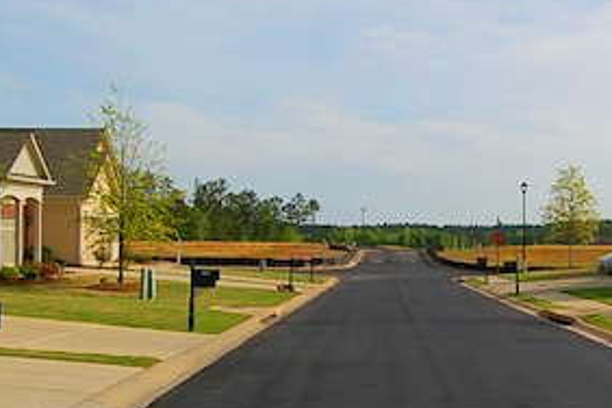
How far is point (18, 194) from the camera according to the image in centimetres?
4186

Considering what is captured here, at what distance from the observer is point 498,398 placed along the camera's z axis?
13585 millimetres

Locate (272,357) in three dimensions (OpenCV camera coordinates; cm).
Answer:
(-56, 263, 1923)

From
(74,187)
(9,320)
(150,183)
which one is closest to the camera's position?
(9,320)

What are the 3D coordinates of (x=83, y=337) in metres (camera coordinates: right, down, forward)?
(-4.00, 2.43, 20.73)

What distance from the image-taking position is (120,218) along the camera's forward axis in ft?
121

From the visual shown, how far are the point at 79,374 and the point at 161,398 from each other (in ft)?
5.86

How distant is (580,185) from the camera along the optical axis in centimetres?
7364

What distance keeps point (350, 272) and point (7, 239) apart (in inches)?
1146

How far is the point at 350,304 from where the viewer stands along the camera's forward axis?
117ft

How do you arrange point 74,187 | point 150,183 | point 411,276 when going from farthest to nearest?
1. point 411,276
2. point 74,187
3. point 150,183

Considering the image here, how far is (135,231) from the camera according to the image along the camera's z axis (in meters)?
36.9

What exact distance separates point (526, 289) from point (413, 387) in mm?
32339

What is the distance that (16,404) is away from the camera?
41.0ft

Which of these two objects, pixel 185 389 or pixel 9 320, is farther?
pixel 9 320

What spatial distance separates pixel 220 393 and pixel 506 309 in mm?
21417

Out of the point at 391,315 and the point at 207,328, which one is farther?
the point at 391,315

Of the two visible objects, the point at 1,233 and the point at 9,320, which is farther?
the point at 1,233

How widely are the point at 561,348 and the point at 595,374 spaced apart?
4.49 m

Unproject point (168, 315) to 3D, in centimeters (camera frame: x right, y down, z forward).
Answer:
(-325, 267, 2700)

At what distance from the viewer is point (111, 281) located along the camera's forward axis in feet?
130

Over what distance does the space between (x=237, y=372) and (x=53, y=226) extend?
37.1 meters

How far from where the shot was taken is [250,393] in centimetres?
1436
